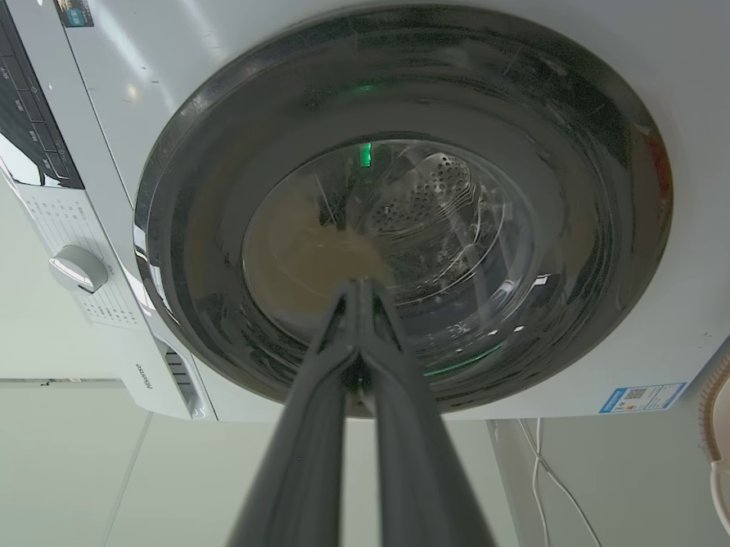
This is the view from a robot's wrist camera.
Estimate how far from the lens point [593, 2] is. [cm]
28.8 cm
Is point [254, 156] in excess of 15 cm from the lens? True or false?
true
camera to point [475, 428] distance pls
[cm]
148.7 cm
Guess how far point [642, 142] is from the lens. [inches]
12.7 in
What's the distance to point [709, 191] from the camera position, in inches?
15.4 in
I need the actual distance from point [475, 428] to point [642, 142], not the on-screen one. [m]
1.356 m
